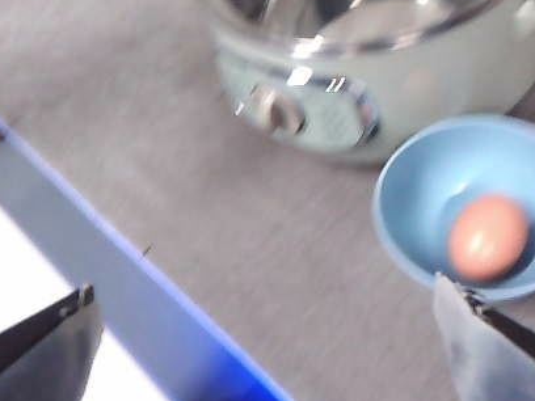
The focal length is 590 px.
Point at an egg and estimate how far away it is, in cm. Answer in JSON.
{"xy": [488, 237], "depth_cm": 35.1}
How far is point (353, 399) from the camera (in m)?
0.36
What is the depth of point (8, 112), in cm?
58.1
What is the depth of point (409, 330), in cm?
37.6
